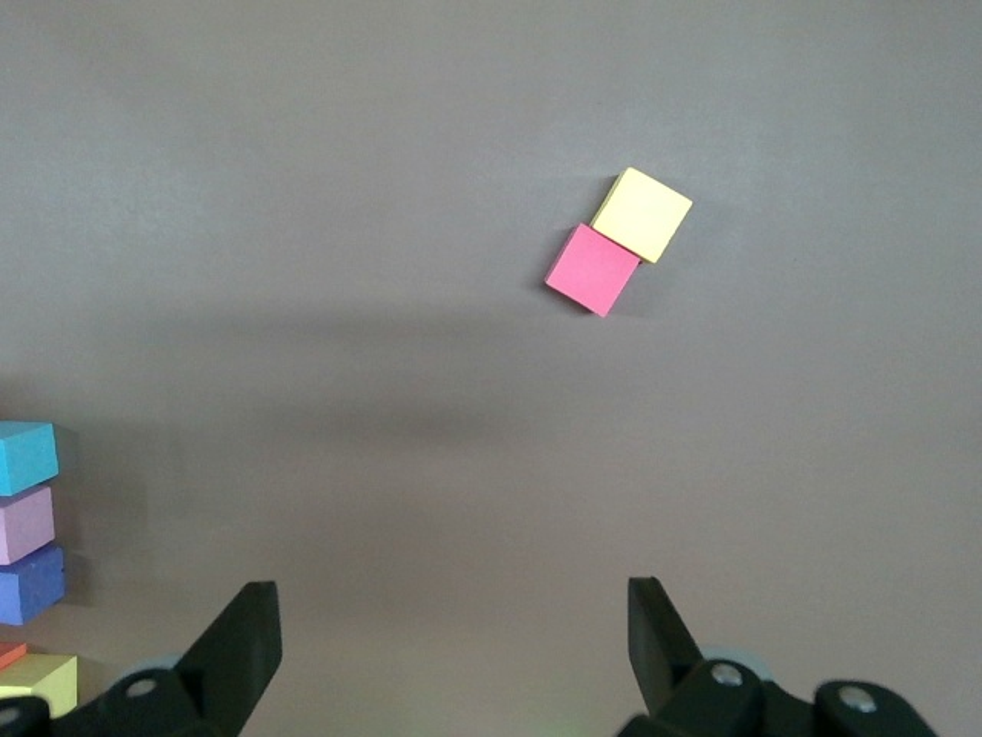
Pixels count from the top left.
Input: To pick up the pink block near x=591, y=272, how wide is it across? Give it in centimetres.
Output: 6.1 cm
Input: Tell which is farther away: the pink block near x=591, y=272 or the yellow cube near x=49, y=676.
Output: The yellow cube
